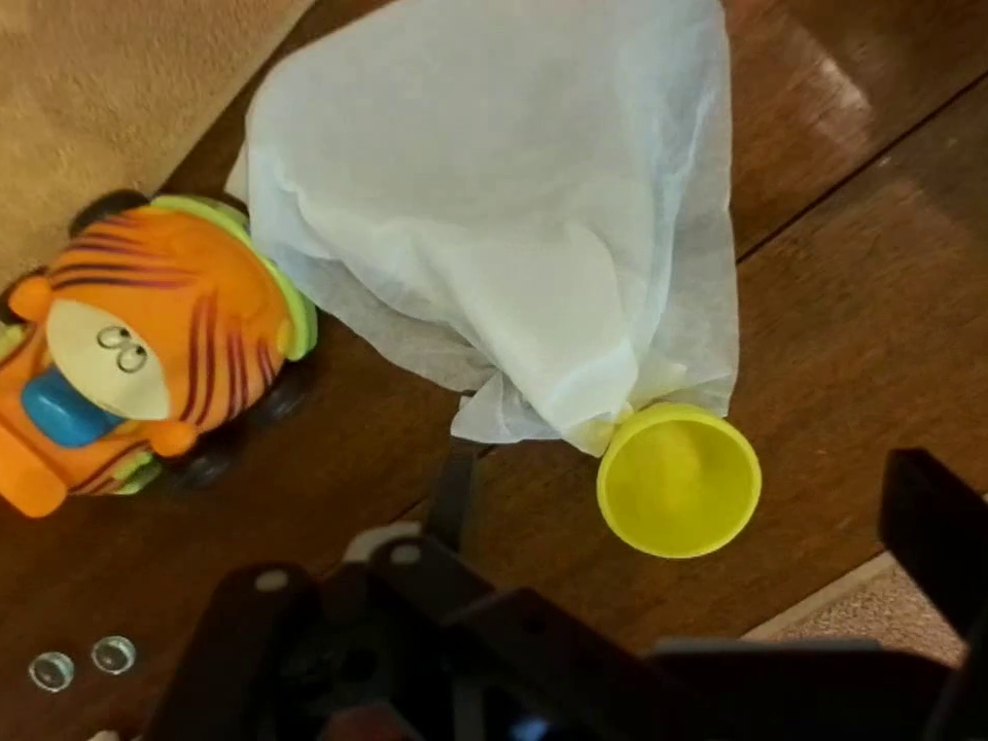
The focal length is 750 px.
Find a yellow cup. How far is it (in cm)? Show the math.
Position in the image: (678, 494)
Opposite edges: (654, 556), (703, 409)
Size in pixels = √((703 − 654)² + (556 − 409)²) = 155 px
True size ≈ 6.0 cm
Depth = focal length × true size ÷ size in pixels = 750 × 6.0 ÷ 155 = 29.0 cm
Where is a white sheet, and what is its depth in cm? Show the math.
Position in the image: (495, 186)
Opposite edges: (250, 227), (732, 227)
Size in pixels = 732 − 250 = 482 px
True size ≈ 17.5 cm
Depth = focal length × true size ÷ size in pixels = 750 × 17.5 ÷ 482 = 27.2 cm
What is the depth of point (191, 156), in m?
0.288
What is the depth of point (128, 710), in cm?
36.5
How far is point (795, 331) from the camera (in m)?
0.298
